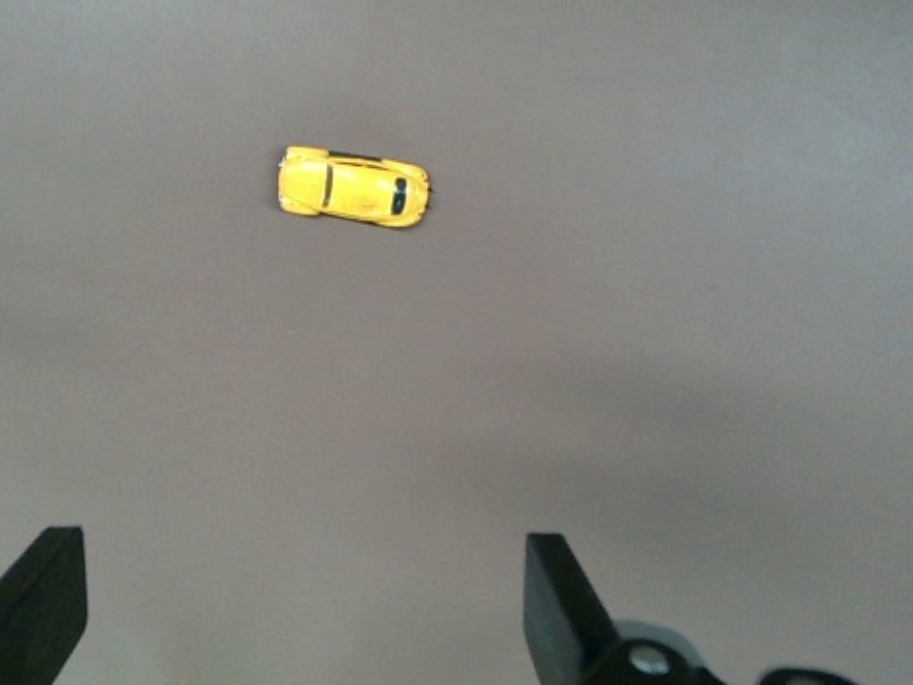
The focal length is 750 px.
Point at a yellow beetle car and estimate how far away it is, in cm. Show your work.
Pixel: (353, 190)
Edge pixels: (276, 177), (428, 198)
Size in the image = √((428 − 276)² + (198 − 177)²) = 153 px
Physical size ≈ 10.8 cm
Distance from the camera = focal length × physical size ÷ size in the image = 750 × 10.8 ÷ 153 = 52.9 cm
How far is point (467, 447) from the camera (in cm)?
58.0
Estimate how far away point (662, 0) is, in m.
0.515
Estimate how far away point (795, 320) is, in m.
0.546
